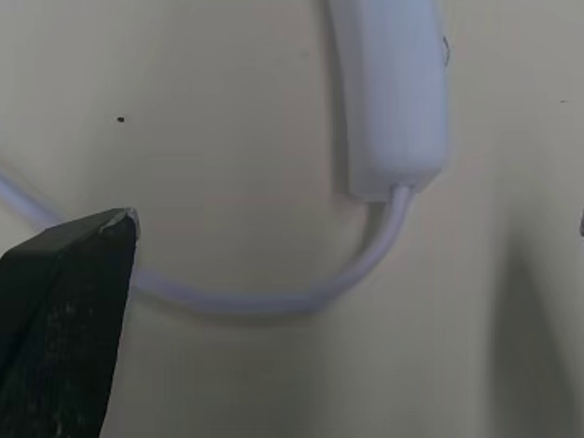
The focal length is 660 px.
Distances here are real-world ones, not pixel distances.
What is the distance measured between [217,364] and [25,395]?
0.05m

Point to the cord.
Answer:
[260,303]

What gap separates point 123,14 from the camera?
0.14 metres

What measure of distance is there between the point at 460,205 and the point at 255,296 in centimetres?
4.2

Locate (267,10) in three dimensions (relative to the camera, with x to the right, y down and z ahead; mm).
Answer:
(-5, -44, 134)

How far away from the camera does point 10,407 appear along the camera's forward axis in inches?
2.52

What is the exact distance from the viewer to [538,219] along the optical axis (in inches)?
4.76

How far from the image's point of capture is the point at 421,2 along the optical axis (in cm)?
11.0

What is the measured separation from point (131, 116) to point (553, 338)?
90mm

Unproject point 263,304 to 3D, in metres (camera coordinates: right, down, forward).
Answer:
(-0.005, 0.015, 0.120)

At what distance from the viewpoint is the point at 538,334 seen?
0.12 meters

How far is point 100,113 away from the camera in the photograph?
0.13 m

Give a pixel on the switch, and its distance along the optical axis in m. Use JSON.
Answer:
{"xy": [387, 45], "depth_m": 0.110}

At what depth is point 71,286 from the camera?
7.7cm

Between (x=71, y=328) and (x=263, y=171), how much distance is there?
2.27 inches

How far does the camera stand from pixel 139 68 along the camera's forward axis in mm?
132
